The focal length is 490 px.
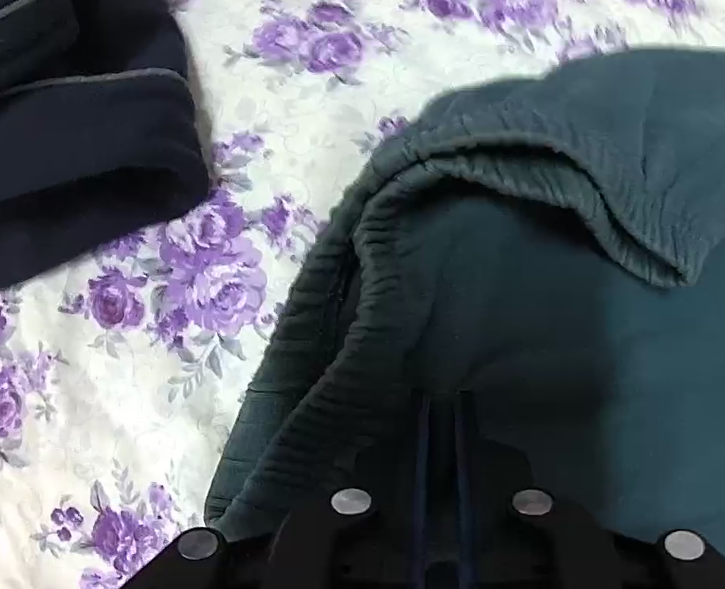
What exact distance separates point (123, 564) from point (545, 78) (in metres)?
0.190

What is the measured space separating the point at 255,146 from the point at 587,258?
10.9 cm

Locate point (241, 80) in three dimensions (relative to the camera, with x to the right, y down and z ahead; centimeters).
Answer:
(-4.4, -7.4, 15.6)

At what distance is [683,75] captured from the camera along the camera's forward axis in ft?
0.454

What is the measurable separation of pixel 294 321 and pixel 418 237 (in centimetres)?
3.9

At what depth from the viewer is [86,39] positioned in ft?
0.379

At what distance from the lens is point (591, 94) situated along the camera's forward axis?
0.121 meters

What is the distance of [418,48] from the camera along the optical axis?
0.164 meters

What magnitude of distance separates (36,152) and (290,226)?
7.9 centimetres

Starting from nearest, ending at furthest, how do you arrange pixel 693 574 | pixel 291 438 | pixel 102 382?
pixel 693 574, pixel 291 438, pixel 102 382

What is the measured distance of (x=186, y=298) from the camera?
5.46 inches

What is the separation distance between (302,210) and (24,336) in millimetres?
97

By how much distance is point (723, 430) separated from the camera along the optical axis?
118 millimetres

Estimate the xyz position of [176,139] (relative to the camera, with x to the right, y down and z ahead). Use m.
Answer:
(-0.054, -0.043, 0.128)

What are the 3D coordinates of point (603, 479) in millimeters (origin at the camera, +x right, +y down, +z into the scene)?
(65, 52, 117)

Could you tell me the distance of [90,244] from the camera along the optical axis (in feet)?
0.437

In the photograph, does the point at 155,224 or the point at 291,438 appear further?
the point at 155,224

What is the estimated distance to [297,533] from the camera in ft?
0.220

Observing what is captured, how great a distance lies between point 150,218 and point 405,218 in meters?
0.079

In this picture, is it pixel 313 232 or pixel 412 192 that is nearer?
pixel 412 192

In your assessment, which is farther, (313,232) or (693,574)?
(313,232)

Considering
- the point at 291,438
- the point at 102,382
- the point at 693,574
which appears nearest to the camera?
the point at 693,574

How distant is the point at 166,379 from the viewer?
13.2 centimetres
